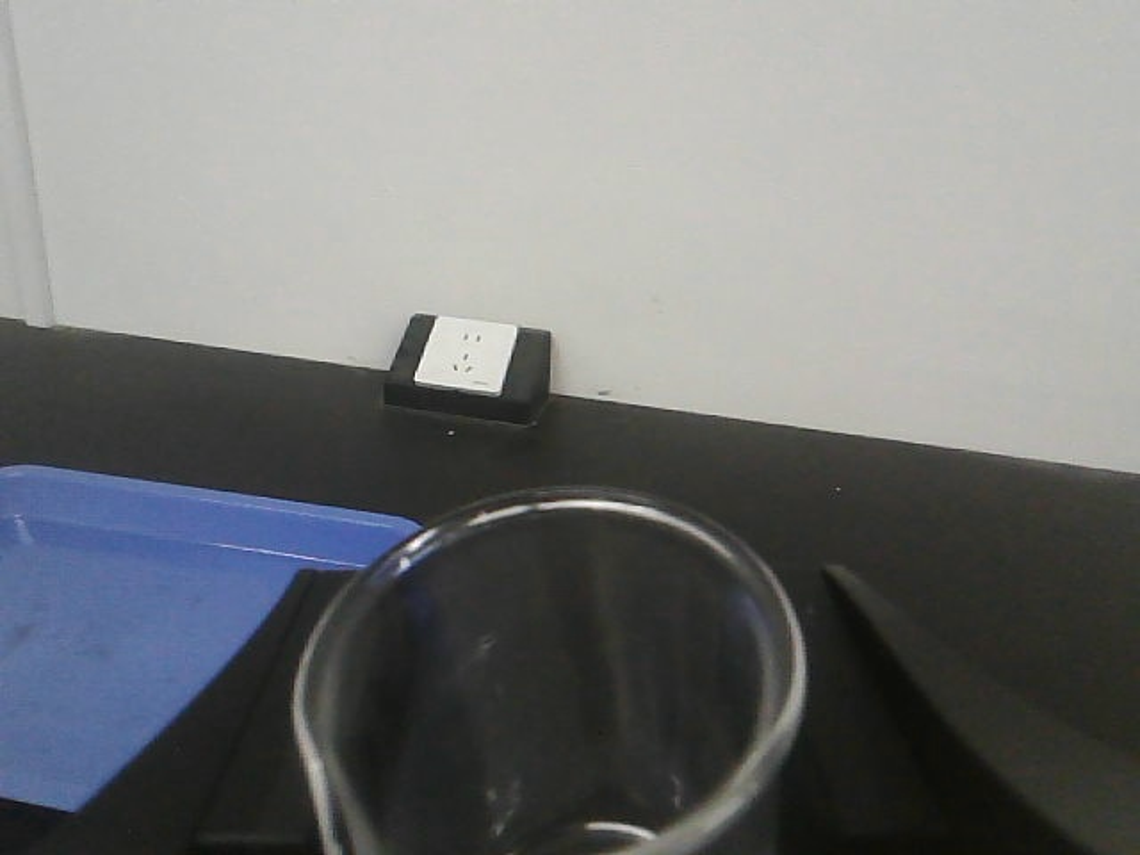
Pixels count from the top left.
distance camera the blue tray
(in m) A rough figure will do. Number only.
0.54

